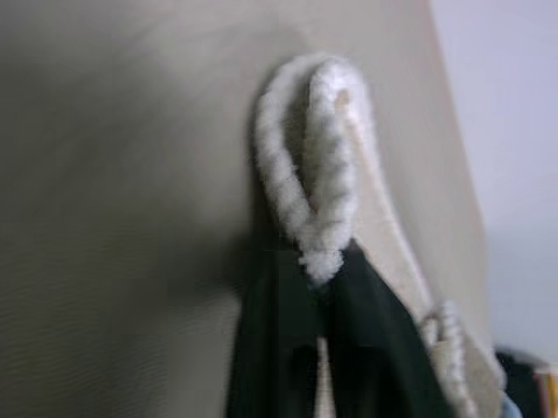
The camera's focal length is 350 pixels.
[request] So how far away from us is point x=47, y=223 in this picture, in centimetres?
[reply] 6.4 cm
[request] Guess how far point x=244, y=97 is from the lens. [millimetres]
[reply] 105 mm
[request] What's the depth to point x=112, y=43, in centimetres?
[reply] 7.5 cm
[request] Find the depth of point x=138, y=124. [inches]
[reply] 3.1 in
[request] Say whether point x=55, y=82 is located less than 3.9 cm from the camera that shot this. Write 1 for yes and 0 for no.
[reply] 0
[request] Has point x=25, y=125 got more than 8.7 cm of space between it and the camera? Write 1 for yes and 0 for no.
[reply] 0
